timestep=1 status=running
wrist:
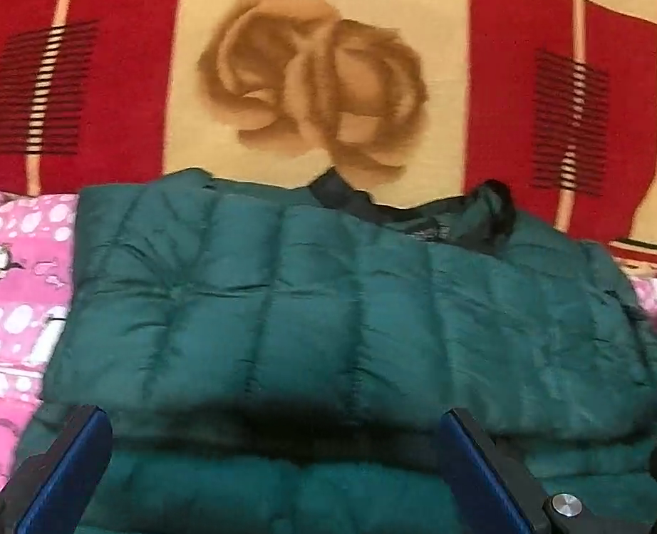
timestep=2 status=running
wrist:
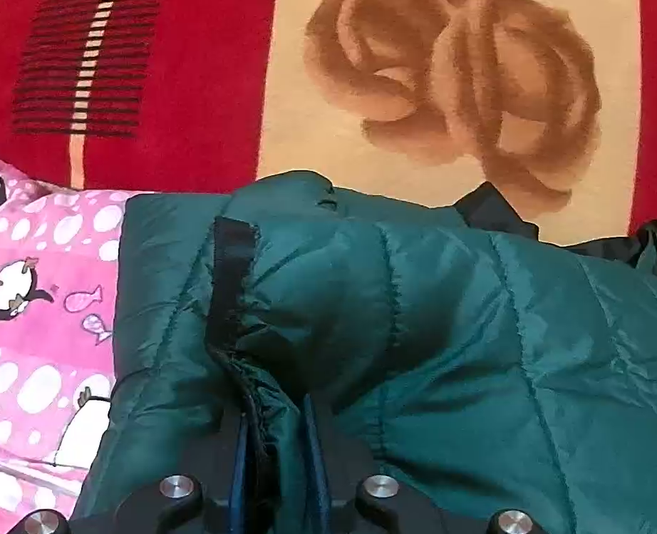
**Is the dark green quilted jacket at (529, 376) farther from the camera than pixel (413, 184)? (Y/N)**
N

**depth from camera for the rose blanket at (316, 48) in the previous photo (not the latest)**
about 349 millimetres

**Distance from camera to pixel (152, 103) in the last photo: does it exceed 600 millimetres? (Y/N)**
N

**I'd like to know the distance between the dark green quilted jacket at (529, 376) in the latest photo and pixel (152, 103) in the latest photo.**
about 271 millimetres

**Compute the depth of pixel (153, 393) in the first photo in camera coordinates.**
about 183 millimetres

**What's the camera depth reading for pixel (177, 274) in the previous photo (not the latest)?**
about 232 millimetres

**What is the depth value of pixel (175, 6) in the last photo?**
about 256 millimetres

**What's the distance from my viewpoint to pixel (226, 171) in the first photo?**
about 363 millimetres

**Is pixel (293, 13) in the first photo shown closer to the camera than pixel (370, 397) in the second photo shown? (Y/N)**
N

